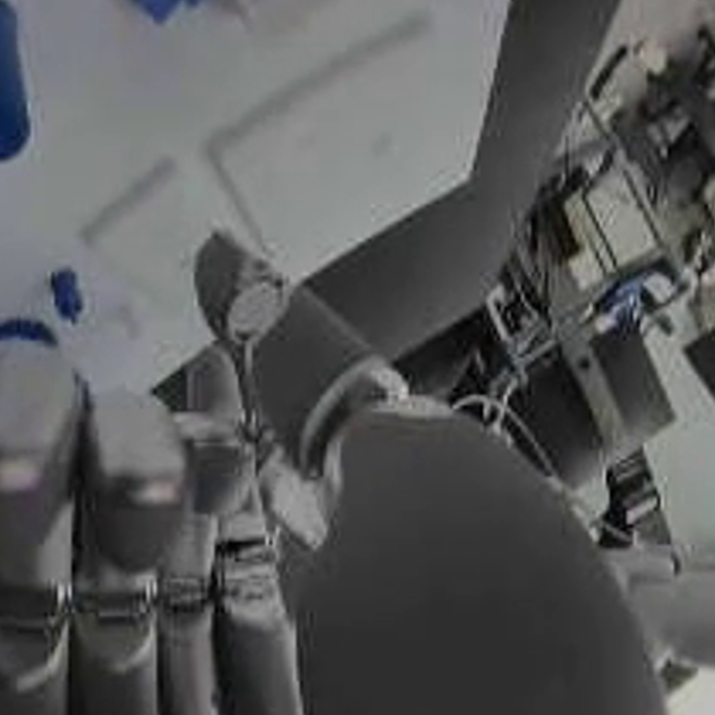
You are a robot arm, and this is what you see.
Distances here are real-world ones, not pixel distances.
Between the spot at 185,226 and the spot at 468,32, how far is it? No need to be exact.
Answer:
17 centimeters.
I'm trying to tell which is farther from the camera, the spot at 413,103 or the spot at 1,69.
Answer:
The spot at 413,103.
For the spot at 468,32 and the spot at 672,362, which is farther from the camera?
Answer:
The spot at 672,362.
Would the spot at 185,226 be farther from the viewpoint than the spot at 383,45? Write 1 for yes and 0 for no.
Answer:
1
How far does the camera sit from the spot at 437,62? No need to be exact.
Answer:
23 centimeters.
